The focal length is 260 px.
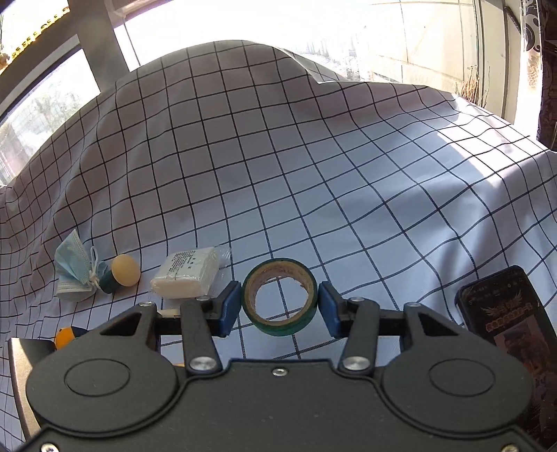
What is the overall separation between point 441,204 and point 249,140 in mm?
236

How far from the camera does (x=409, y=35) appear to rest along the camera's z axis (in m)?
0.681

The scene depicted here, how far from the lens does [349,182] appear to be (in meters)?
0.272

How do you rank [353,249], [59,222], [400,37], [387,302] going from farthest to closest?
[400,37] > [59,222] > [353,249] > [387,302]

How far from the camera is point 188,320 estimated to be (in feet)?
0.257

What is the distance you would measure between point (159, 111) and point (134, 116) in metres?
0.041

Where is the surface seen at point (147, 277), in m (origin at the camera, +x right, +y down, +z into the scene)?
(-0.152, 0.058, 0.265)

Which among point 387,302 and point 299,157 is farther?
point 299,157

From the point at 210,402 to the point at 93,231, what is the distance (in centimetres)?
35.3

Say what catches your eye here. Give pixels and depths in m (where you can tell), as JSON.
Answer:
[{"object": "black phone", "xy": [505, 313]}, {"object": "green tape roll", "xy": [282, 329], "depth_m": 0.118}, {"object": "mask", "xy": [73, 271], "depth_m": 0.250}]

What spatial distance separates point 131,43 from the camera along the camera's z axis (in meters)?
0.373

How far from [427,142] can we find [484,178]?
89 mm

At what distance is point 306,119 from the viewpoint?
0.332 metres

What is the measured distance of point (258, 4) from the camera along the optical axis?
16.61 inches

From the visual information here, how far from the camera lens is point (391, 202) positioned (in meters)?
0.230

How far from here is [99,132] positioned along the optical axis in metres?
0.286

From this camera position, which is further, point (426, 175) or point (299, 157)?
point (299, 157)

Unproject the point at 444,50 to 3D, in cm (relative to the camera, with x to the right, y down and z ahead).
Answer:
(60.4, -64.9, 64.4)
